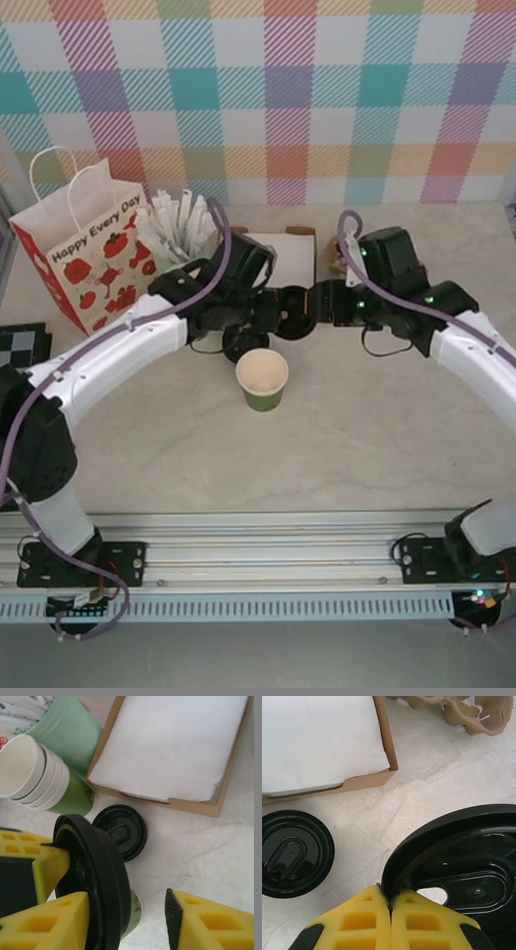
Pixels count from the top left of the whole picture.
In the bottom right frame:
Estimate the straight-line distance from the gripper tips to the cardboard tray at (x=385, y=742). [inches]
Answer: 8.0 in
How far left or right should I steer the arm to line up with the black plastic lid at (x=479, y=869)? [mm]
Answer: right: 42 mm
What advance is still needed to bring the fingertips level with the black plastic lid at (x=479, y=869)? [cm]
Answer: 1.3 cm
